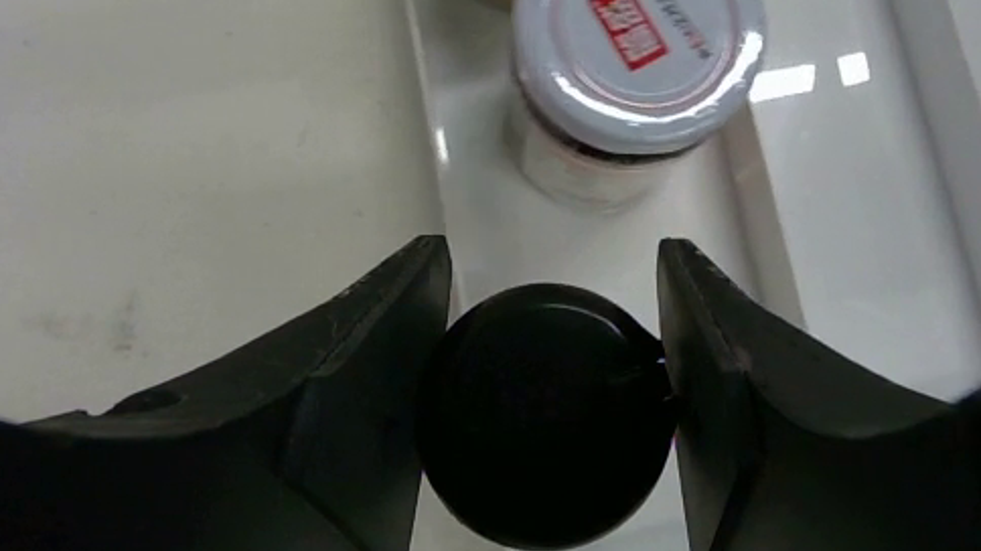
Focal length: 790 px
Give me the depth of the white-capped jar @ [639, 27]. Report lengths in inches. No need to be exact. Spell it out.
seven inches
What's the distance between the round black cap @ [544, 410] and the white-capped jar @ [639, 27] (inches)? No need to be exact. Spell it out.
four inches
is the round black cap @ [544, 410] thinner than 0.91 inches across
no
